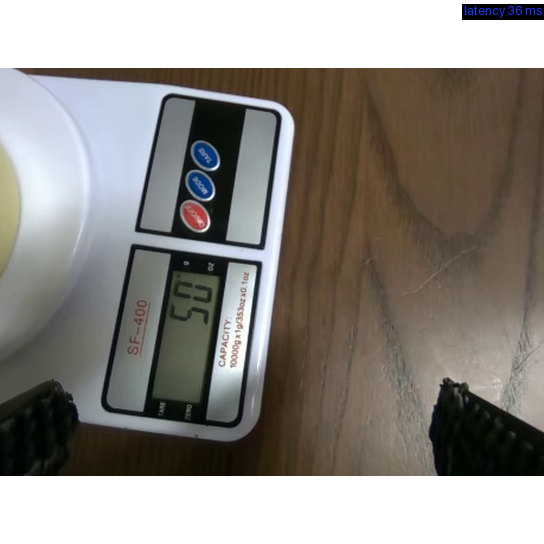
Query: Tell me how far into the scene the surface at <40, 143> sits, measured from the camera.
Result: 157 millimeters.
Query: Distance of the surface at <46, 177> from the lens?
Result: 154 millimeters.
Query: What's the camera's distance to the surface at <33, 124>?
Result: 159 millimeters.
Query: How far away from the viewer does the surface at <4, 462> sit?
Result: 72 millimeters.
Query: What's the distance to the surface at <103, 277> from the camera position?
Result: 158 millimeters.
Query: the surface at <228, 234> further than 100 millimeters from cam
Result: Yes.
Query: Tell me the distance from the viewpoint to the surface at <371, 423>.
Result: 164 millimeters.
